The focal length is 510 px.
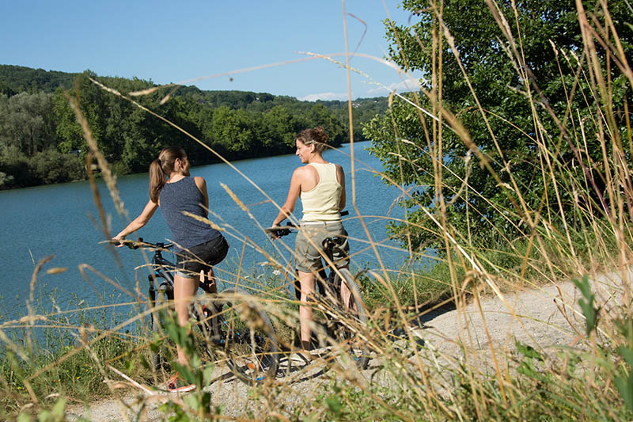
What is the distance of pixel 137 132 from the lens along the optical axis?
64.8 meters

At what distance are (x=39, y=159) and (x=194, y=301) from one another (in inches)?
2388

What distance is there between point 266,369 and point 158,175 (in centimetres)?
178

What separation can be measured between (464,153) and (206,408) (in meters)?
8.05

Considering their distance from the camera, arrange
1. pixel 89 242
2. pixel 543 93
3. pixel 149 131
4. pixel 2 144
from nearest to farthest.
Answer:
pixel 543 93 < pixel 89 242 < pixel 2 144 < pixel 149 131

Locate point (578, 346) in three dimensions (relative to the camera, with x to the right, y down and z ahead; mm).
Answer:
(1404, 724, 2711)

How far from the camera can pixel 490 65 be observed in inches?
340

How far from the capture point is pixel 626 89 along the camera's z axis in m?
7.49

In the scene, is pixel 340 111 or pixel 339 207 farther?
pixel 339 207

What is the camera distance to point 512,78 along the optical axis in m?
8.62

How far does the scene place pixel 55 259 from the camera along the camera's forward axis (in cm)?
1964

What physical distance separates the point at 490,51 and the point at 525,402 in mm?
8350

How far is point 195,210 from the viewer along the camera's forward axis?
158 inches

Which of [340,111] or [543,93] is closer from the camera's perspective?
[340,111]

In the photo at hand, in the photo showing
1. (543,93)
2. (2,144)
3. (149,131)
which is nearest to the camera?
(543,93)

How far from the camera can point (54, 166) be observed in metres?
55.0

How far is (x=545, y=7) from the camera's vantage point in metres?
8.24

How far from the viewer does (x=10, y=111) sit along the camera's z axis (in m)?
60.4

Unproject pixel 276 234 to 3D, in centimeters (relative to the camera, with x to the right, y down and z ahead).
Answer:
(-31, 19, 396)

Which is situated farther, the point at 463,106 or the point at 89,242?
the point at 89,242

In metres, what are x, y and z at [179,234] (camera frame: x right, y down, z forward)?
(-1.08, 0.19, 3.98)

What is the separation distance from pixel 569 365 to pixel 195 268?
301 centimetres

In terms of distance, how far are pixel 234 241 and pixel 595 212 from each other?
35.0 ft
